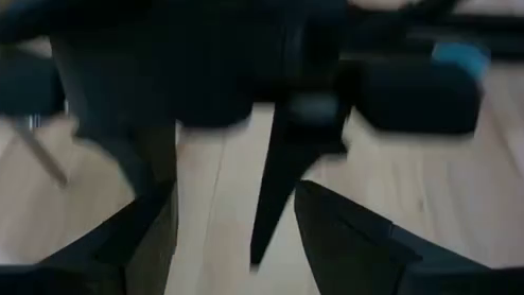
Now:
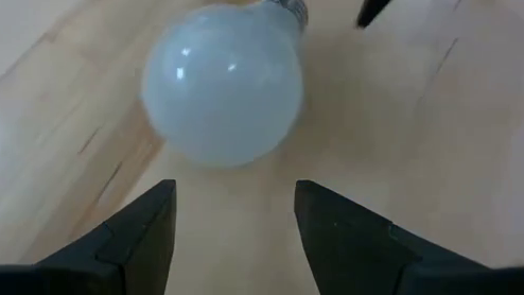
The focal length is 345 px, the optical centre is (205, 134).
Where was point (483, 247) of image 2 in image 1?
out of view
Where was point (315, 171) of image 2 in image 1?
out of view
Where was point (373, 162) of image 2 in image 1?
out of view
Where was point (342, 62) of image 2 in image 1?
out of view
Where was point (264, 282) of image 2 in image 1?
out of view
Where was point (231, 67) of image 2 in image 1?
out of view
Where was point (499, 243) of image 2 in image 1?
out of view
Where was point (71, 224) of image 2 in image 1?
out of view
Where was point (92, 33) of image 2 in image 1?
out of view
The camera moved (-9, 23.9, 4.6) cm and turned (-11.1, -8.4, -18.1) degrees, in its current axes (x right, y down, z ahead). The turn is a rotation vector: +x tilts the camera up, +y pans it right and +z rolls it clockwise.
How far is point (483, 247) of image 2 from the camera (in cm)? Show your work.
In image 1: out of view, so can't triangulate
Depth ≈ 13.0 cm
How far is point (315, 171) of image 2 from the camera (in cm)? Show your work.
In image 1: out of view, so can't triangulate
Depth ≈ 14.5 cm
